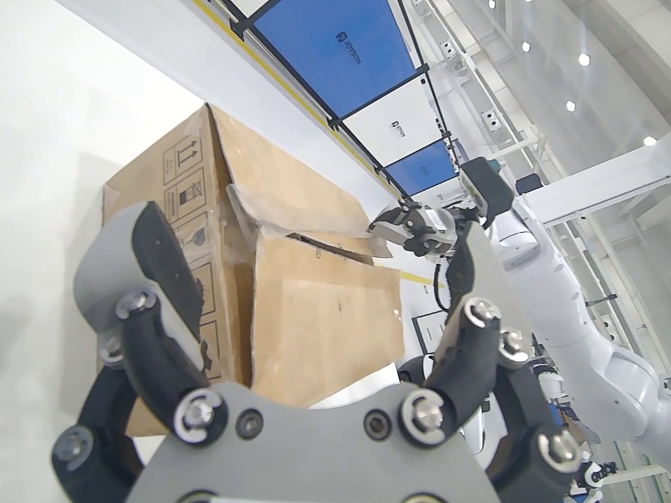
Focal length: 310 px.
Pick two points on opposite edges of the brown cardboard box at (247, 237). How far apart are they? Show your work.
Actual span ~ 26.8 cm
Edges: (175, 129), (347, 384)
Span in the image = sqrt((347 - 175)**2 + (384 - 129)**2) = 308 px
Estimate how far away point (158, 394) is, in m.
0.065
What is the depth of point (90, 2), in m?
1.206
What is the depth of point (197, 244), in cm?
21.3
